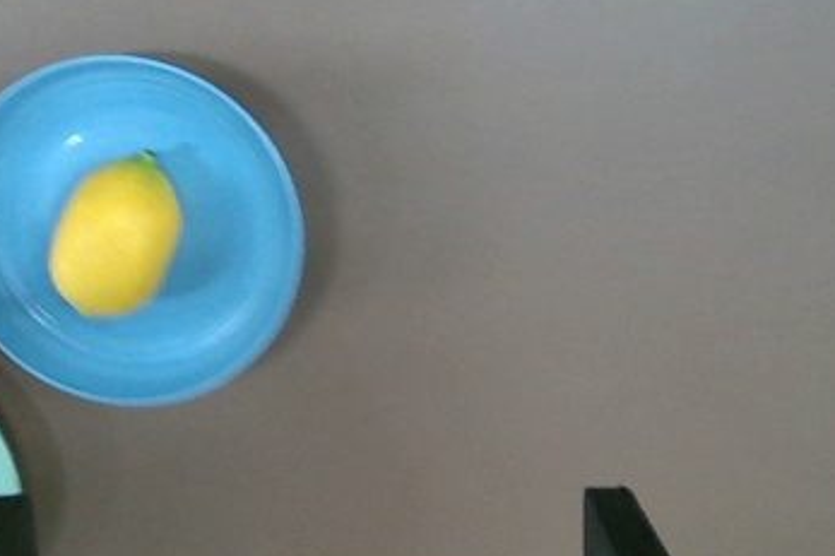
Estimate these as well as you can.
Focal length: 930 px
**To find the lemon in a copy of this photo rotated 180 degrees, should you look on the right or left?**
Right.

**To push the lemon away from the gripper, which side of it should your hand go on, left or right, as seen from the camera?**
Right.

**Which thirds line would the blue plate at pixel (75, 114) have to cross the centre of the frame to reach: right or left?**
Right.

